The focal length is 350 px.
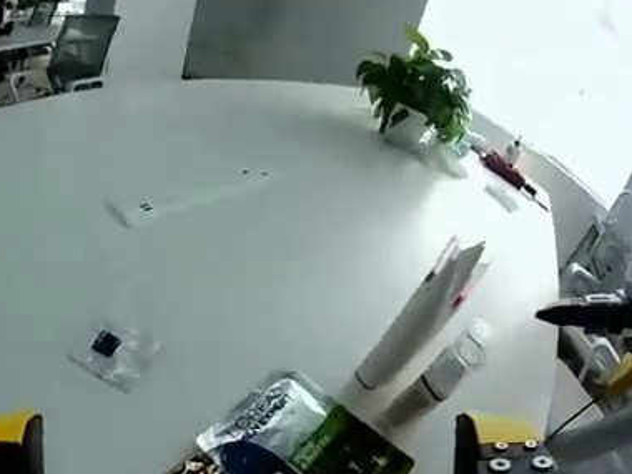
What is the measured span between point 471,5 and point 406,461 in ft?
8.870

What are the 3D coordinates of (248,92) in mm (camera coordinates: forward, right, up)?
(1031, -197, 460)

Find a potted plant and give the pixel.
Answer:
[418, 85]

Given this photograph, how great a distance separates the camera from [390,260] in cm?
51.5

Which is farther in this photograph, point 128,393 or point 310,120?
point 310,120

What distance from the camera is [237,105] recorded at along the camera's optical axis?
0.882 m

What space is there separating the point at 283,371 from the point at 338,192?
0.397 meters

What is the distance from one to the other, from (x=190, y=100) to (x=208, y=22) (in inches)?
119.71

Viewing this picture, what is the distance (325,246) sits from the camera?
486 mm

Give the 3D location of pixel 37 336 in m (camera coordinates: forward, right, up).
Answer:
(0.232, -0.246, -0.088)

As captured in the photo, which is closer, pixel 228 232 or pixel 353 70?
pixel 228 232

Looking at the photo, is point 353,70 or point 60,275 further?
point 353,70

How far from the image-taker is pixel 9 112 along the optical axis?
1.766 feet

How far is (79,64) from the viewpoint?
4.864 feet

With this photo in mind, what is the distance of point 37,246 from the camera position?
307 millimetres

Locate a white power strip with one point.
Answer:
(180, 203)

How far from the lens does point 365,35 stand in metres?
2.396

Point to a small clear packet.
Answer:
(108, 351)

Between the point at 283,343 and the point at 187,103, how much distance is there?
702 millimetres

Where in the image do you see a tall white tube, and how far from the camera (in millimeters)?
[421,315], 231 millimeters

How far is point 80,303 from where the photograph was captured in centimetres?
27.9
